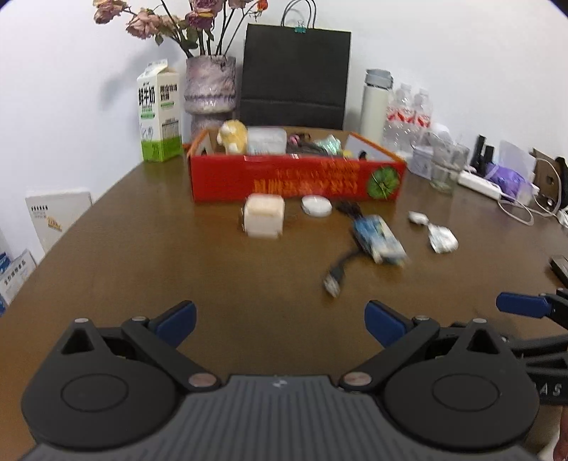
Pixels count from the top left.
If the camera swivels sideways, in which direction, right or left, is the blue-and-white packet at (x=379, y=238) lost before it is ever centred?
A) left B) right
A)
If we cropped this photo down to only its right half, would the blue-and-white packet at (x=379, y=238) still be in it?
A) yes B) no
A)
